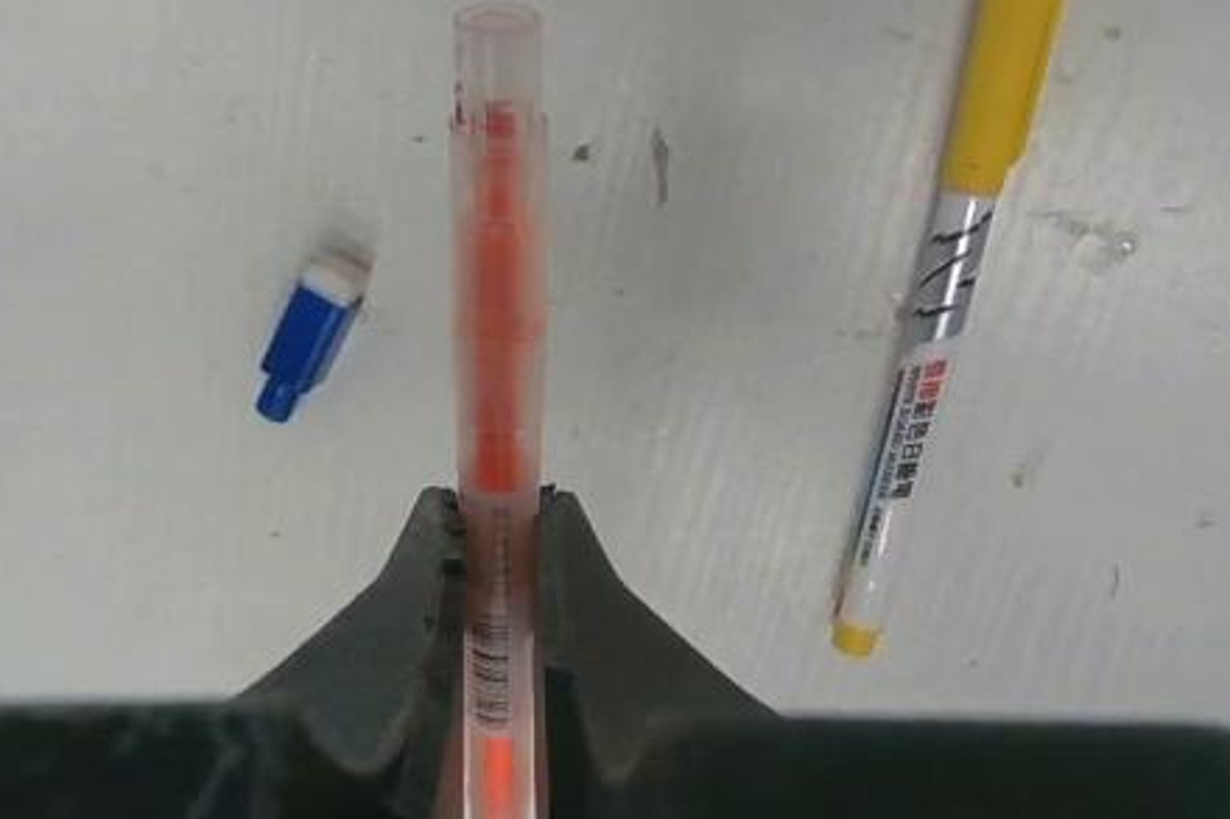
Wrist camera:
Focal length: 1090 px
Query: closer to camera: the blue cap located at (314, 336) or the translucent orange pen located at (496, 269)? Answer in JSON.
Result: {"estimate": "translucent orange pen"}
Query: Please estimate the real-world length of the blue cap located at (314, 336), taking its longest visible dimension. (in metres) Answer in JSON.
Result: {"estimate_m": 0.043}
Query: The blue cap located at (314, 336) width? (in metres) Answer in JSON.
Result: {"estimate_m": 0.015}
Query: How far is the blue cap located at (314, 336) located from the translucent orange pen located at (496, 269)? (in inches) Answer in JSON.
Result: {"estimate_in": 5.3}
